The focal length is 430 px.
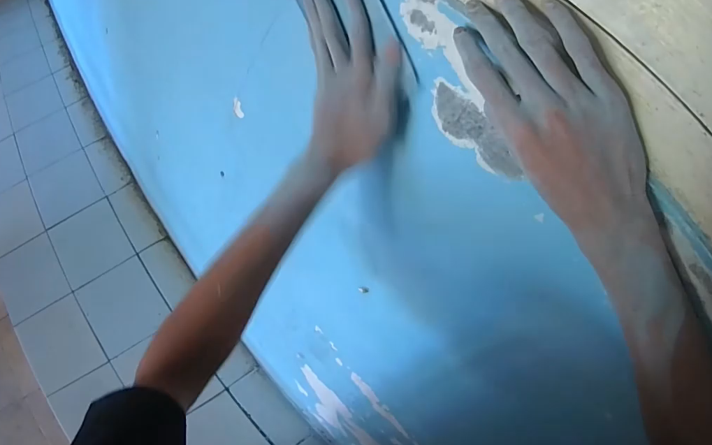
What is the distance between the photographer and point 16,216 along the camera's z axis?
141.2 cm

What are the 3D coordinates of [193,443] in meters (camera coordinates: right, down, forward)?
(-0.514, 0.746, 1.212)

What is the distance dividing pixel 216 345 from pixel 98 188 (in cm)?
159.7

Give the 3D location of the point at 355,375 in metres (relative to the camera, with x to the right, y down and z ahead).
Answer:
(0.001, 0.288, 0.773)

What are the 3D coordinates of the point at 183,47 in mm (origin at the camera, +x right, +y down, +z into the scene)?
(-283, -281, 620)

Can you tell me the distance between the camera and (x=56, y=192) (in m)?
1.507

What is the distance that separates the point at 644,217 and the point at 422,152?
19.6 cm

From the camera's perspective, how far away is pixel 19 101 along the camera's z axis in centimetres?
171.8

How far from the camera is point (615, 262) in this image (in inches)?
8.66

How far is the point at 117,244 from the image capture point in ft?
4.910

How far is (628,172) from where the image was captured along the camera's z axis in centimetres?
20.8

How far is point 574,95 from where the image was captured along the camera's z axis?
7.90 inches

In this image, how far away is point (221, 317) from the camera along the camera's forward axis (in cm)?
33.5

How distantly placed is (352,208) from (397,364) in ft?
0.877

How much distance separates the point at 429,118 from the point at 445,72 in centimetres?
4.2

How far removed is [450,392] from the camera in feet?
1.753
